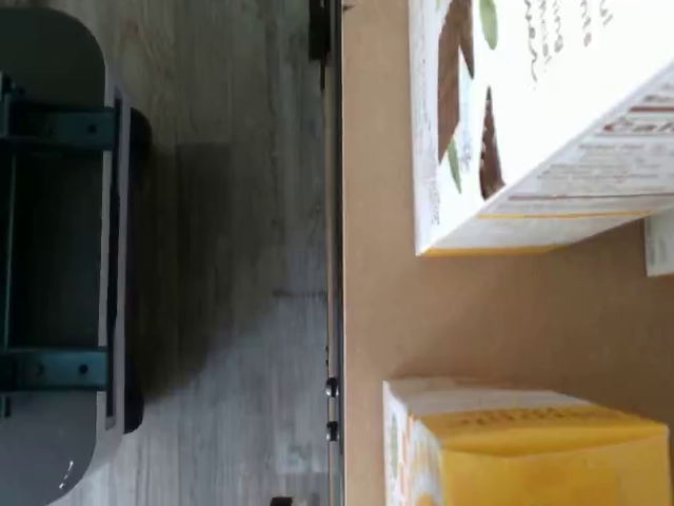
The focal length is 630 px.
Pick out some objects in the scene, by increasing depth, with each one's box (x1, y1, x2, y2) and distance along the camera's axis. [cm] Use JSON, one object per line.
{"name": "yellow and white box", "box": [410, 0, 674, 255], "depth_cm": 10.7}
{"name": "yellow and white box", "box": [383, 378, 672, 506], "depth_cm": 12.2}

